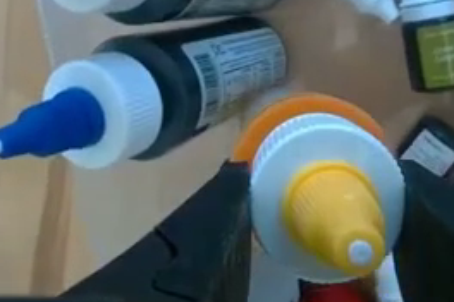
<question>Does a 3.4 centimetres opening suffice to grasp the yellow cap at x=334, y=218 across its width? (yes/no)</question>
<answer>Yes</answer>
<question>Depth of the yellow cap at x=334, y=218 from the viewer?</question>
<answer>3.2 inches</answer>
